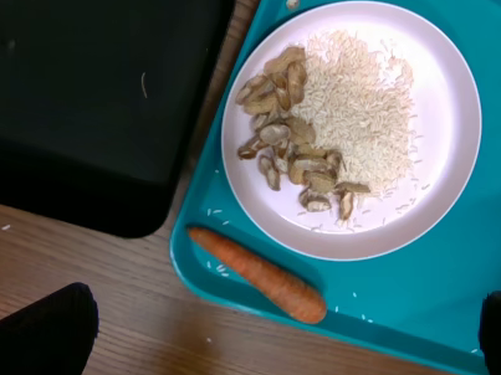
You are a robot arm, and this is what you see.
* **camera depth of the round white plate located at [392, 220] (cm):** 32
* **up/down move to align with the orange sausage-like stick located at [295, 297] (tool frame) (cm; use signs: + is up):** -16
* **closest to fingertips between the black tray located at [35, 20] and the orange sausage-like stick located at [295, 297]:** orange sausage-like stick
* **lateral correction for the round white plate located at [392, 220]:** right
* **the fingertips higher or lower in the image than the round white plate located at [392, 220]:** lower
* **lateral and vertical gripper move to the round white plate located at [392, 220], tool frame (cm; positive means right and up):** [8, -11]
